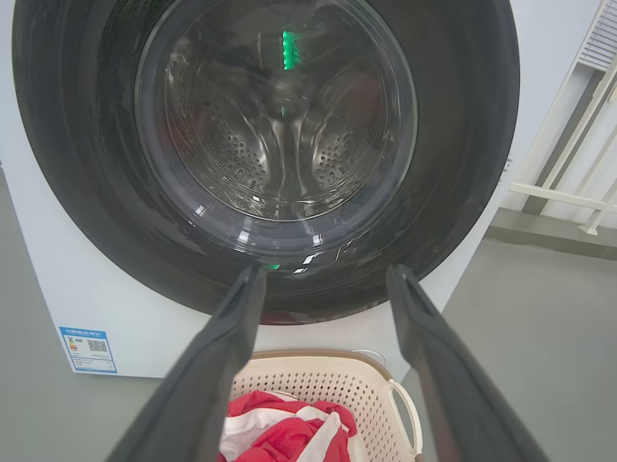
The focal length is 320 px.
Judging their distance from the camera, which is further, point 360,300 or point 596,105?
point 596,105

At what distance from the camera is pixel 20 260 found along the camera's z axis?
2.446ft

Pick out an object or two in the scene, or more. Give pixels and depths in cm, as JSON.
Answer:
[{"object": "perforated steel drum", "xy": [274, 154], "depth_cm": 41.5}]

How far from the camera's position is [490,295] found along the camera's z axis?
1001 millimetres

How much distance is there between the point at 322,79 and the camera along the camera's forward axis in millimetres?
355

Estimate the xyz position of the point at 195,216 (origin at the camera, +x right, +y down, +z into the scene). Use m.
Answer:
(-0.145, -0.019, 0.412)

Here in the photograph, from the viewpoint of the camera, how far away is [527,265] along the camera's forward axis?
3.983 feet

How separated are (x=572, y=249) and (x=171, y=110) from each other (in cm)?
175.3

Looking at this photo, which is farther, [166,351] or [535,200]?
[535,200]

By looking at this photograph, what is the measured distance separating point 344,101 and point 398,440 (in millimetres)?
476

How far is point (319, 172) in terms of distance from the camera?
42.2 cm

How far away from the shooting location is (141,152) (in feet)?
1.170

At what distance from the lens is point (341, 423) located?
0.511 metres

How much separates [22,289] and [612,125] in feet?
6.593

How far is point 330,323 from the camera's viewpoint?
0.509 metres

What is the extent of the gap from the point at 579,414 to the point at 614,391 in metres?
0.178

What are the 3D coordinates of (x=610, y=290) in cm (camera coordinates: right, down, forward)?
(117.8, 23.4, 112.6)
